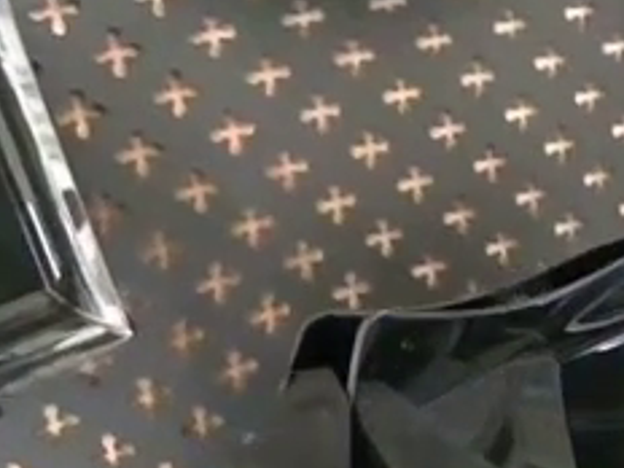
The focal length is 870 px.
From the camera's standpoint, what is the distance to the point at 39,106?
0.120 metres

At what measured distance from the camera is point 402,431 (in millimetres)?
89

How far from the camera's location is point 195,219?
147 millimetres

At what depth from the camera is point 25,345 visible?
13.0 centimetres

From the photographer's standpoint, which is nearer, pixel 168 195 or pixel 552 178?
pixel 168 195

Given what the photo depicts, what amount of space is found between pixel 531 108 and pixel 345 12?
0.042 metres

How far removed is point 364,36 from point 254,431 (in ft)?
0.239

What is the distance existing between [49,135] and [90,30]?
2.4 cm

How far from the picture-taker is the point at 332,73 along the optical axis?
0.153 metres

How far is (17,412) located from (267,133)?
0.062 meters

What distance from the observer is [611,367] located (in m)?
0.126

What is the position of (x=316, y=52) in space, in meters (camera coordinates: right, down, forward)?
(0.000, -0.031, 0.151)

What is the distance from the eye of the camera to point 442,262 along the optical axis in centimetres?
16.6

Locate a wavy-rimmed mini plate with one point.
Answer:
[622,431]

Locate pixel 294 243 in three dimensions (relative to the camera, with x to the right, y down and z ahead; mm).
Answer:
(-3, 2, 154)

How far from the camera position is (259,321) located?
0.154 meters
